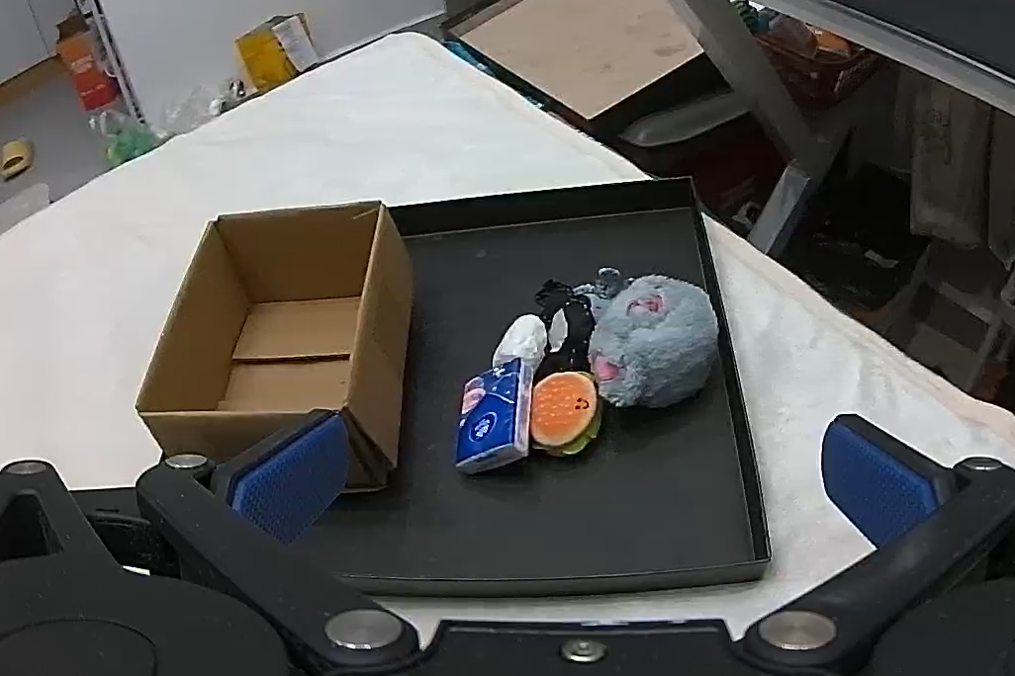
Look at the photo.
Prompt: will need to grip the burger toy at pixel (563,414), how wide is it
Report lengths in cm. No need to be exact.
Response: 4 cm.

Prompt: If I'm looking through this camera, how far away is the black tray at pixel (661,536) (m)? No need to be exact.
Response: 0.41 m.

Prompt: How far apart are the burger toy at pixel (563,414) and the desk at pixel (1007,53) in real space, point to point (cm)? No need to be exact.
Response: 35 cm.

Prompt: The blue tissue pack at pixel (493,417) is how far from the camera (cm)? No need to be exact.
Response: 45 cm.

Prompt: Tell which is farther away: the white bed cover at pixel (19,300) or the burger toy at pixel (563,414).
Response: The white bed cover.

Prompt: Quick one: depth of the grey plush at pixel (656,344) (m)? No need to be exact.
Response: 0.44 m.

